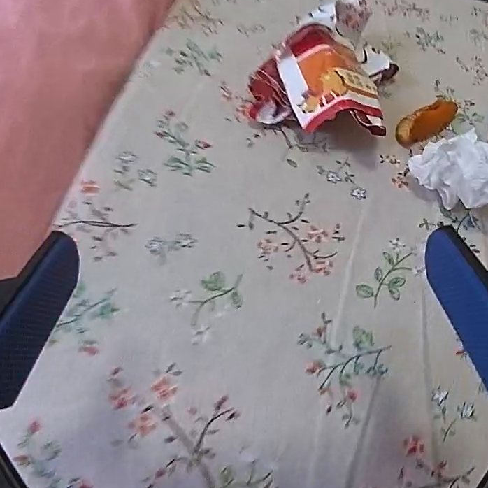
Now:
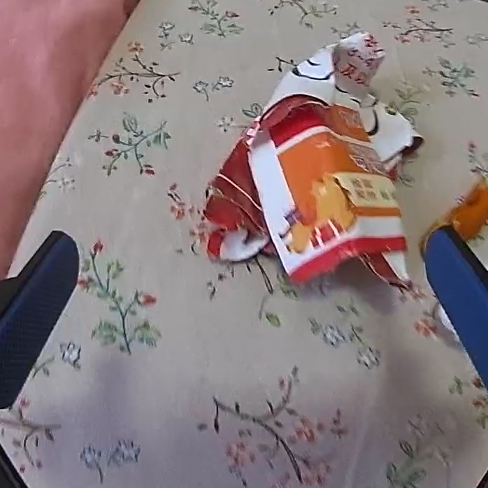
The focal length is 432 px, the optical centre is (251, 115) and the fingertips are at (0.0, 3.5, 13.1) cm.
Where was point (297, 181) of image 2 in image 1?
[310, 75]
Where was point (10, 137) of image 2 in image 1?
[106, 44]
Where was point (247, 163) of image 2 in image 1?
[276, 68]
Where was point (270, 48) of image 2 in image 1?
[291, 10]
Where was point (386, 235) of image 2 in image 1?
[368, 105]
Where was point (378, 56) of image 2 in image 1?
[368, 11]
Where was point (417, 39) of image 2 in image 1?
[400, 14]
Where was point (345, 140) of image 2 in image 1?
[343, 57]
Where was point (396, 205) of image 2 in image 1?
[375, 94]
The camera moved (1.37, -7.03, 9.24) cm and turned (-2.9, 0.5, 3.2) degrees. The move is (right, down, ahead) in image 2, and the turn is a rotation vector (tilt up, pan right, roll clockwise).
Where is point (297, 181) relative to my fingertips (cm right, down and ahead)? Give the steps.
Same point in image 1: (310, 75)
Lens distortion: small
Without the rotation = (310, 75) rotated by (2.9, -0.5, -3.2) degrees = (304, 50)
Disparity in y = 50 - 181 = -131 px
Pixels from centre = 50 - 115 = -65 px
Depth = (focal length × move down - pixels from centre × move ahead) / disparity = (432 × (-7.03) - (-65) × 9.24) / (-131) = (-3036.96 - (-600.6)) / (-131) = -2436.36 / (-131) = 18.6 cm
Right of the camera = (x - centre x) × depth / focal length = (297 - 251) × 18.6 / 432 = 2.0 cm
Down from the camera = (y - centre y) × depth / focal length = (181 - 115) × 18.6 / 432 = 2.8 cm
From the fingertips = (right, down, depth) - fingertips = (2.0, 2.8, 18.6) - (0.0, 3.5, 13.1) = (2.0, -0.7, 5.5) cm
Would closing now pinch that exact spot? no
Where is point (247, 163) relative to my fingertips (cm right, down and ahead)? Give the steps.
Same point in image 1: (276, 68)
Lens distortion: small
Without the rotation = (276, 68) rotated by (2.9, -0.5, -3.2) degrees = (269, 45)
Disparity in y = 45 - 163 = -118 px
Pixels from centre = 45 - 115 = -70 px
Depth = (focal length × move down - pixels from centre × move ahead) / disparity = (432 × (-7.03) - (-70) × 9.24) / (-118) = (-3036.96 - (-646.8)) / (-118) = -2390.16 / (-118) = 20.3 cm
Right of the camera = (x - centre x) × depth / focal length = (247 - 251) × 20.3 / 432 = -0.2 cm
Down from the camera = (y - centre y) × depth / focal length = (163 - 115) × 20.3 / 432 = 2.3 cm
From the fingertips = (right, down, depth) - fingertips = (-0.2, 2.3, 20.3) - (0.0, 3.5, 13.1) = (-0.2, -1.2, 7.2) cm
Would closing now pinch that exact spot? no
